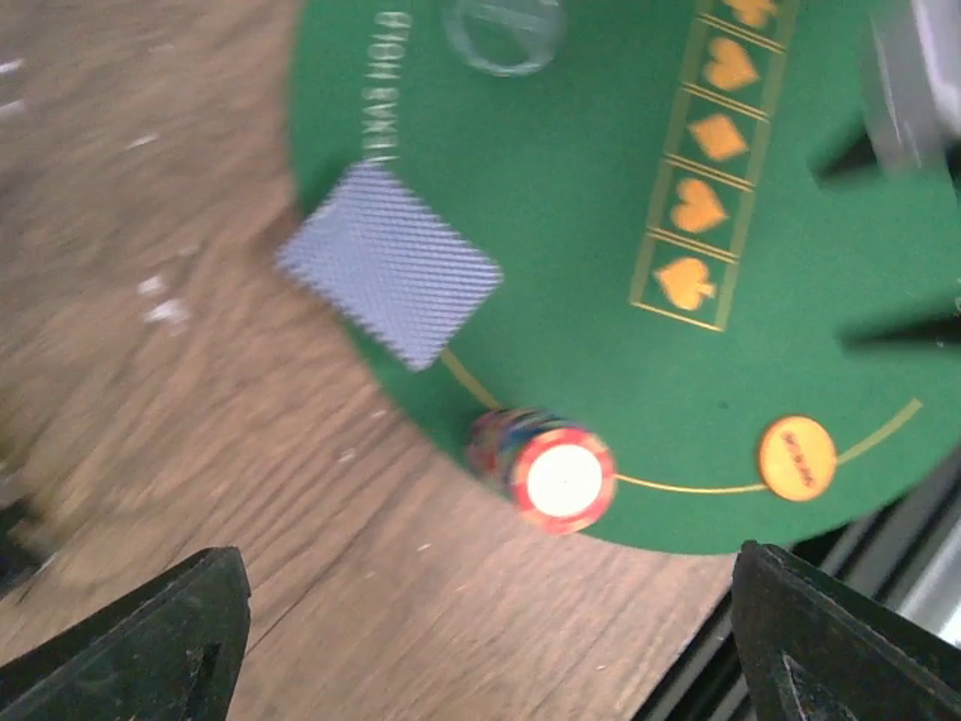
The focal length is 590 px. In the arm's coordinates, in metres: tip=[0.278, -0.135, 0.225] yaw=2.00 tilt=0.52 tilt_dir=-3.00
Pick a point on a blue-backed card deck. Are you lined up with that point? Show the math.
Blue-backed card deck: at (376, 251)
Where the gripper would land: (423, 459)
Gap right in the picture ≈ -0.023 m
Gap up in the picture ≈ 0.101 m
Picture right, in the arm's axes = (cos(yaw), sin(yaw)) = (cos(2.00), sin(2.00)) = (-0.416, 0.909)
Picture up, in the arm's axes = (-sin(yaw), cos(yaw)) = (-0.909, -0.416)
Move = gap right · picture right + gap up · picture up = -0.023 · (-0.416, 0.909) + 0.101 · (-0.909, -0.416) = (-0.082, -0.063) m
New position = tip + move = (0.278, -0.135) + (-0.082, -0.063) = (0.196, -0.198) m
Distance to move = √((-0.082)² + (-0.063)²) = 0.103 m
Lined up (within 0.02 m)? 0.103 ≥ 0.02, so no
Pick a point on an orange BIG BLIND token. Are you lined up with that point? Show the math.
Orange BIG BLIND token: at (796, 454)
Where the gripper would land: (423, 459)
Gap right in the picture ≈ 0.219 m
Gap up in the picture ≈ -0.004 m
Picture right, in the arm's axes = (cos(yaw), sin(yaw)) = (cos(2.00), sin(2.00)) = (-0.416, 0.909)
Picture up, in the arm's axes = (-sin(yaw), cos(yaw)) = (-0.909, -0.416)
Move = gap right · picture right + gap up · picture up = 0.219 · (-0.416, 0.909) + (-0.004) · (-0.909, -0.416) = (-0.087, 0.201) m
New position = tip + move = (0.278, -0.135) + (-0.087, 0.201) = (0.191, 0.066) m
Distance to move = √((-0.087)² + 0.201²) = 0.219 m
Lined up (within 0.02 m)? 0.219 ≥ 0.02, so no
